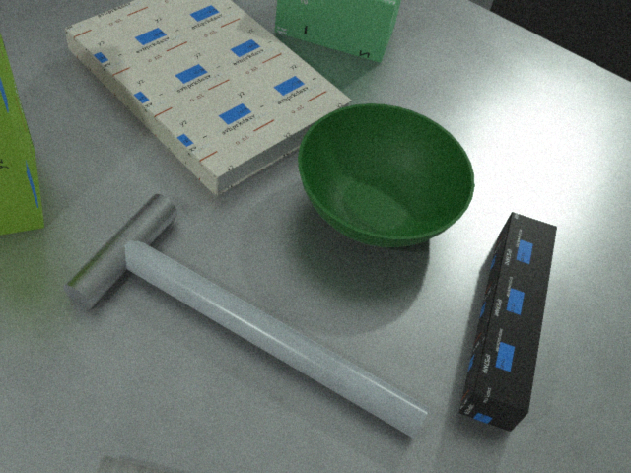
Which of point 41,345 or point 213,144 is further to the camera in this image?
point 213,144

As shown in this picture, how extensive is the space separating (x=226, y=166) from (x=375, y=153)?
0.144 meters

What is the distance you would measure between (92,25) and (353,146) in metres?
0.295

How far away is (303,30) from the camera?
2.513 feet

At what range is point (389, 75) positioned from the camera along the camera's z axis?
2.497 ft

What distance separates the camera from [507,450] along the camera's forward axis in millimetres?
527

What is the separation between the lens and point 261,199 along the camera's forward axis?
639 mm

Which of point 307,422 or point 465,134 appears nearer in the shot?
point 307,422

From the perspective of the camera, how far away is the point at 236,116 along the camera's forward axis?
25.98 inches

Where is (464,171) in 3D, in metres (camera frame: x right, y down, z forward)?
(0.132, -0.057, 0.624)

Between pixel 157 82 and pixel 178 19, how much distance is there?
0.098 m

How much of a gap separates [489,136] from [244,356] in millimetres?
353

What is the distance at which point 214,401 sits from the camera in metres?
0.521

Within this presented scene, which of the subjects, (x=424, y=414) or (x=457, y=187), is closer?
(x=424, y=414)

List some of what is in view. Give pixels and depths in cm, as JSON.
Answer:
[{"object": "hammer", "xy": [234, 314], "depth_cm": 53.9}, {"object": "bowl", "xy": [385, 174], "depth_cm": 66.8}]

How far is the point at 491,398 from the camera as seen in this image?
1.666 ft

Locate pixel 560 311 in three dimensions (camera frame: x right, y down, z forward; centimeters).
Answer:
(21.1, 6.5, 60.7)

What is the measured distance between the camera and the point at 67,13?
0.757 m
